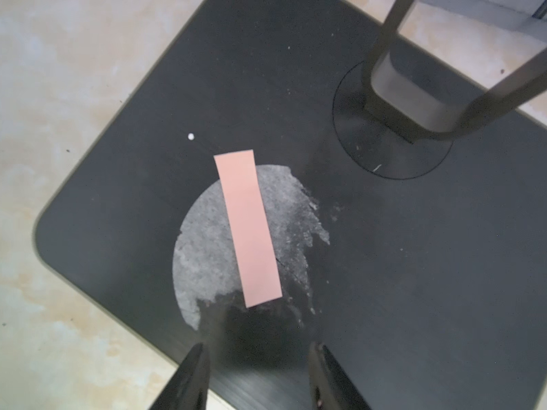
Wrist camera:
Can you tell me whether the spot at 344,259 or the spot at 481,49 is closer to the camera?
Answer: the spot at 344,259
What is the distance between the camera and the spot at 243,173?
Answer: ~124 mm
Work out how far the spot at 243,173 is from the spot at 42,40.
Answer: ~147 mm
Find the distance between the spot at 119,168 and the spot at 344,259.
Answer: ~128 mm
Calculate the distance from the spot at 481,49 to the spot at 246,68.
Answer: ~144 mm
